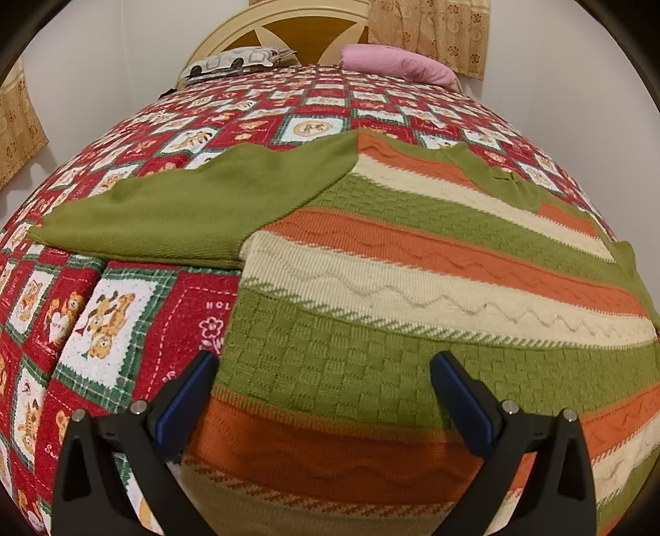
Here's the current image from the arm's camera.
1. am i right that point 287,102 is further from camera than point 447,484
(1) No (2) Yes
(2) Yes
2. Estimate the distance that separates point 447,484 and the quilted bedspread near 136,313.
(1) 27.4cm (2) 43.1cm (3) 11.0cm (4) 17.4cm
(4) 17.4cm
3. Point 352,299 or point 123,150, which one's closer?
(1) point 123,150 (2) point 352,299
(2) point 352,299
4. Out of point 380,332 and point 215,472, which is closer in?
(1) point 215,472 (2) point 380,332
(1) point 215,472
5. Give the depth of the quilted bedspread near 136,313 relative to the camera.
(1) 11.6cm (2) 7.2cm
(1) 11.6cm
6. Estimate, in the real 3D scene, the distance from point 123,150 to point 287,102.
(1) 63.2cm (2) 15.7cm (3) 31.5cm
(3) 31.5cm
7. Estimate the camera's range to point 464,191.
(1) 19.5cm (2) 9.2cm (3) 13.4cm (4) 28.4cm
(1) 19.5cm
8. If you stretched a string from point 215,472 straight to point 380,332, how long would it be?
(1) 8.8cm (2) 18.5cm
(1) 8.8cm
